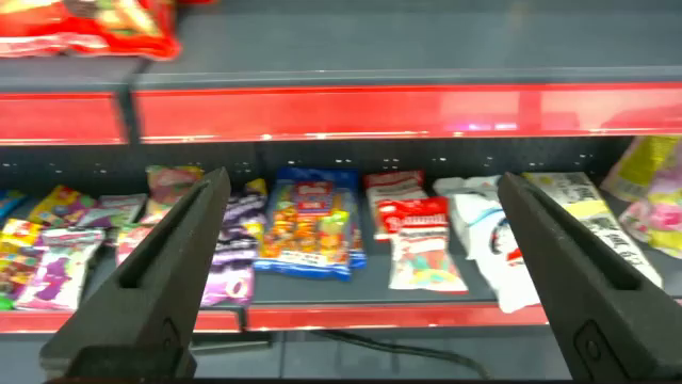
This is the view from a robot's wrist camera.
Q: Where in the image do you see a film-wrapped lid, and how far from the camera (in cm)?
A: There isn't a film-wrapped lid in this view.
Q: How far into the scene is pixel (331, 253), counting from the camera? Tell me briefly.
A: Its depth is about 56.4 centimeters.
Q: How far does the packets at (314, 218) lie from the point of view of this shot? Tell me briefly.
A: 60.7 centimeters.
